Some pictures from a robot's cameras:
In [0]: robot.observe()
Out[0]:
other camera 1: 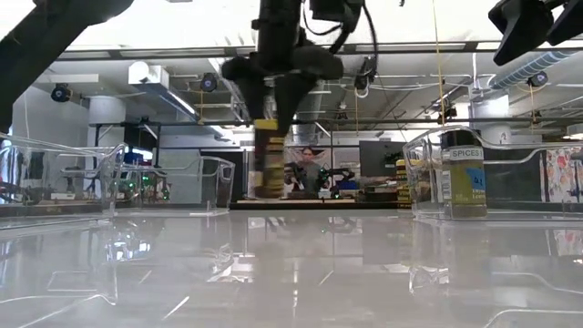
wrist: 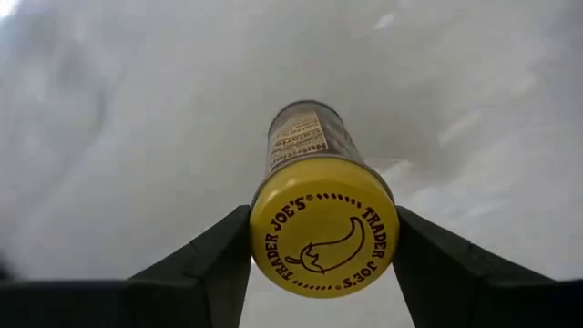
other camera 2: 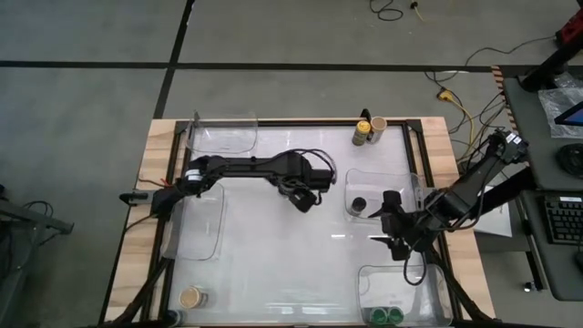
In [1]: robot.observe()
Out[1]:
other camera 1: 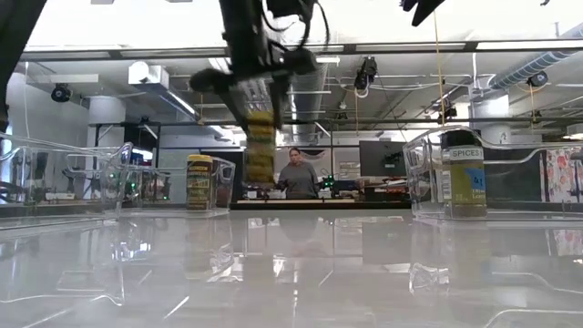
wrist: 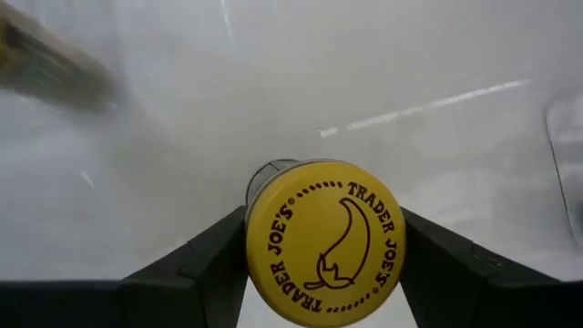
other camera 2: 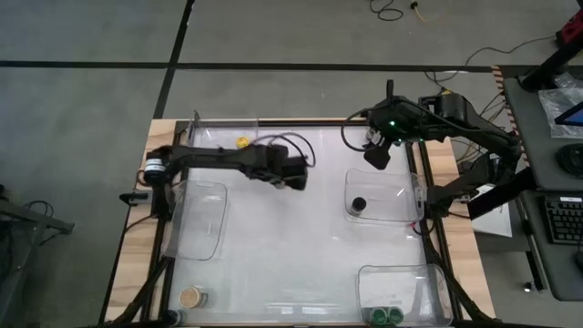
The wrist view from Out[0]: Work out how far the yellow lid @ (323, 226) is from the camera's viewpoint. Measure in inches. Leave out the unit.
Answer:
3.6
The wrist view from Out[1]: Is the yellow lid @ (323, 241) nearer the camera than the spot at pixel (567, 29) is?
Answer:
Yes.
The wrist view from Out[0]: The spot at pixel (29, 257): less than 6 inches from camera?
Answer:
No.
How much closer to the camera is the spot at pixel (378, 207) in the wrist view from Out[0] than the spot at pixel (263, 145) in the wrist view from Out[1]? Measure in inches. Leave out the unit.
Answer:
6.2
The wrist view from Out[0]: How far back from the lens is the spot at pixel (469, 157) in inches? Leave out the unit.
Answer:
8.2
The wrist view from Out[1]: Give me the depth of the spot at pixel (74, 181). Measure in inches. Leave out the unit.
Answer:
9.3
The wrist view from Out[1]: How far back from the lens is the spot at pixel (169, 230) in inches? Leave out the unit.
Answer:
9.4
